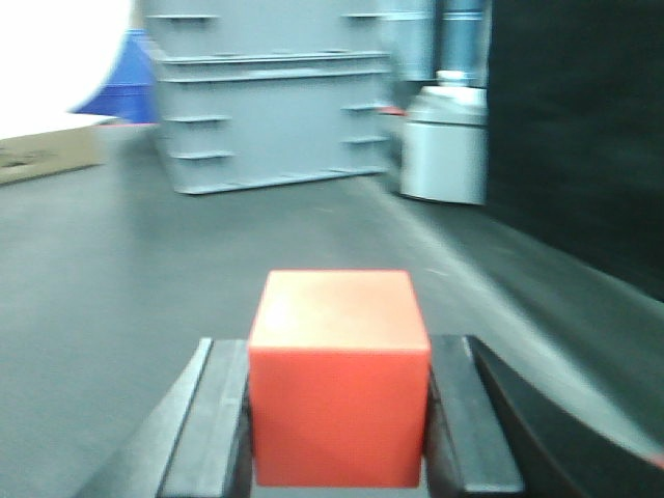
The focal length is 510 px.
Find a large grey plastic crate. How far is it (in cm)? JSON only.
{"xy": [265, 99], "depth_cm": 90.4}
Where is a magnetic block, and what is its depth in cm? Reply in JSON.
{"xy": [339, 410], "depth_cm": 9.5}
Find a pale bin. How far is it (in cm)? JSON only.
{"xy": [445, 150], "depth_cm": 86.5}
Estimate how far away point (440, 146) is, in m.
0.86
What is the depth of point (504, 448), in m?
0.08
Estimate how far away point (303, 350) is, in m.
0.09
